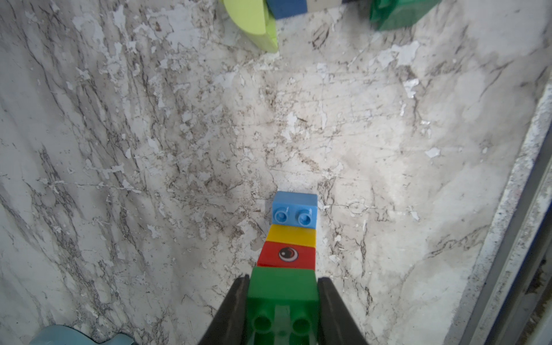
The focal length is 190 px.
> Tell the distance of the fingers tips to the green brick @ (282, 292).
~26 mm
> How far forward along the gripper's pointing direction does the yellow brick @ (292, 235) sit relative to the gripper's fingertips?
~29 mm
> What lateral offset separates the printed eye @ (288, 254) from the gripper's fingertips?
Right by 5 mm
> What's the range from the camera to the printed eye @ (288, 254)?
~103 mm
